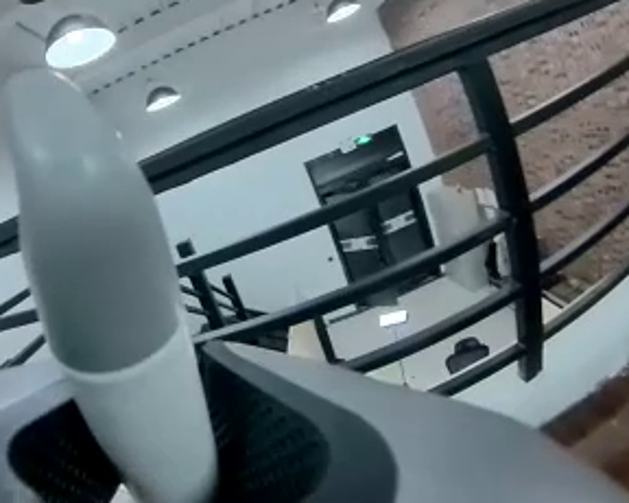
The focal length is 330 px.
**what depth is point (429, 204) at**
22.9 ft

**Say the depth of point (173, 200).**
18.0 ft

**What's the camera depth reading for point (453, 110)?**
17.7 ft

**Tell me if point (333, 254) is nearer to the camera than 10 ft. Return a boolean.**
false

